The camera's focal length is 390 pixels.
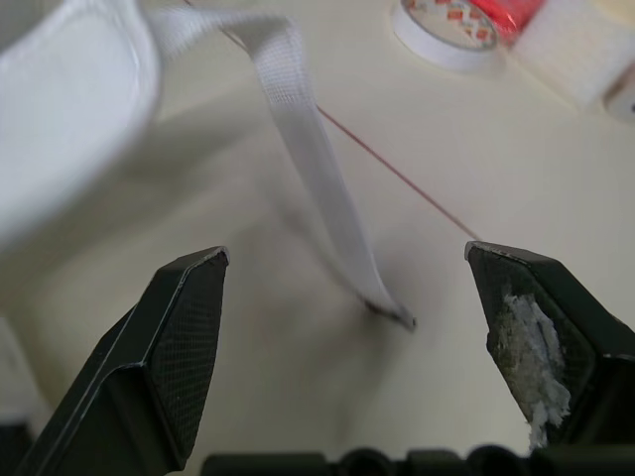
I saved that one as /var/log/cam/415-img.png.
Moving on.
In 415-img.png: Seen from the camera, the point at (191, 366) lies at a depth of 7.4 centimetres.
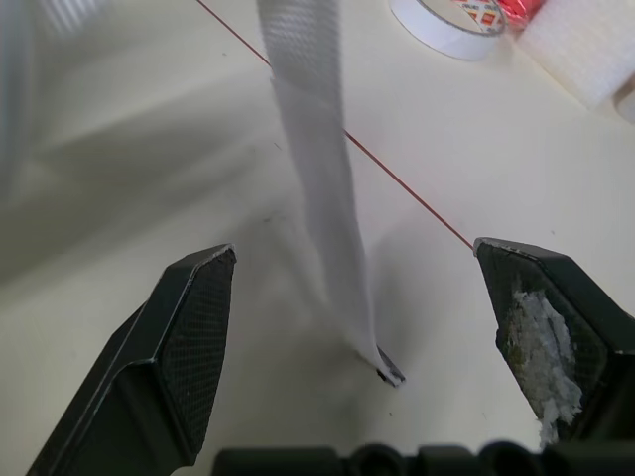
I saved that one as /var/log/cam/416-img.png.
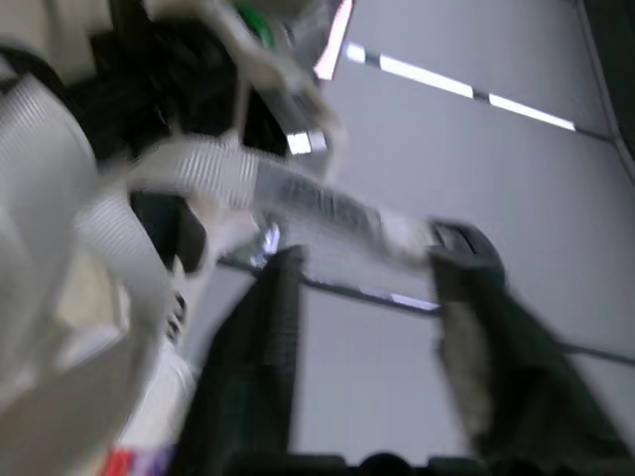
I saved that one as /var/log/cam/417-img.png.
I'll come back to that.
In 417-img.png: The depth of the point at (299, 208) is 10.0 centimetres.
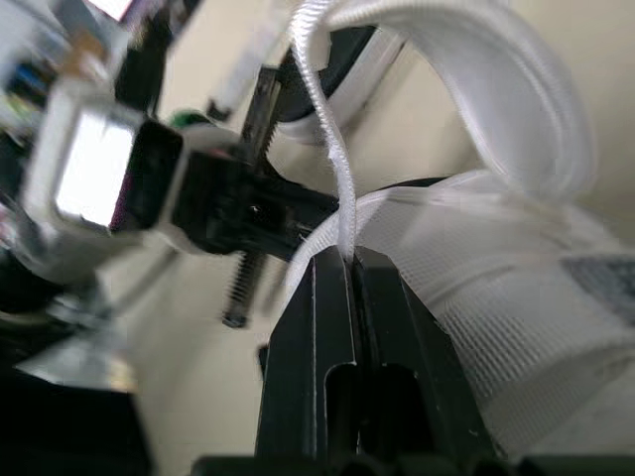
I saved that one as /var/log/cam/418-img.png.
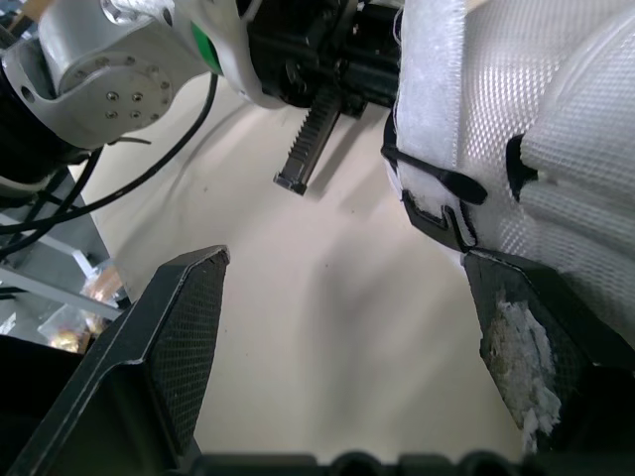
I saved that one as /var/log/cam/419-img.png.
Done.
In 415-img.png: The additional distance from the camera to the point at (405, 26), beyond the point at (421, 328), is 12.6 centimetres.
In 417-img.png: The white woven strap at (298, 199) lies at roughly 10.1 centimetres from the camera.
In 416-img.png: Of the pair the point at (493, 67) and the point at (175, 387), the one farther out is the point at (493, 67).
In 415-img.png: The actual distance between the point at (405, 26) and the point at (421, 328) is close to 24.7 centimetres.
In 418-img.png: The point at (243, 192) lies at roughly 15.9 centimetres from the camera.
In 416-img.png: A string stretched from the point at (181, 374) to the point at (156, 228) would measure 8.1 centimetres.
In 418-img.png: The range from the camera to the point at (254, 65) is 33.7 centimetres.
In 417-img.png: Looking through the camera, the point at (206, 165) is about 10.0 centimetres away.
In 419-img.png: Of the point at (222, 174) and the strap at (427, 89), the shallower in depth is the strap at (427, 89).
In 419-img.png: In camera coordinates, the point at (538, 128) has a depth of 7.3 centimetres.
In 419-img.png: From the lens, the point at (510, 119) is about 7.9 centimetres away.
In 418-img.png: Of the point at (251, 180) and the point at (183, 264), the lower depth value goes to the point at (251, 180).
